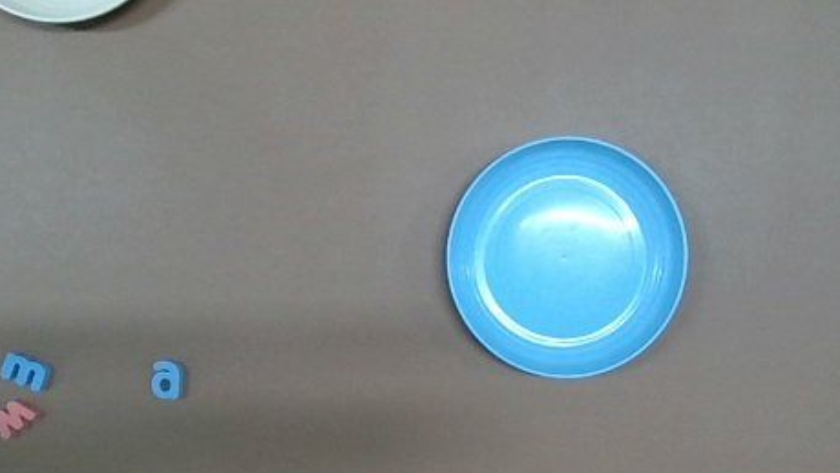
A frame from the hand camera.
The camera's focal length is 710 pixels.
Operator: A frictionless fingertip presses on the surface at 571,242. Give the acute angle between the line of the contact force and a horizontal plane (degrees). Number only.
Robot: 90
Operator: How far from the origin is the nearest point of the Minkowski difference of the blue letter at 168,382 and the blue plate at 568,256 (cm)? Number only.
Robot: 24
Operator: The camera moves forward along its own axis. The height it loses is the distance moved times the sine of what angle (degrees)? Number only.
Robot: 85
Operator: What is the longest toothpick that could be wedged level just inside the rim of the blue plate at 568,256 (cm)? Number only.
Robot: 19
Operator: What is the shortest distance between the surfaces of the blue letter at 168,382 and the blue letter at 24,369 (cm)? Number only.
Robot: 9
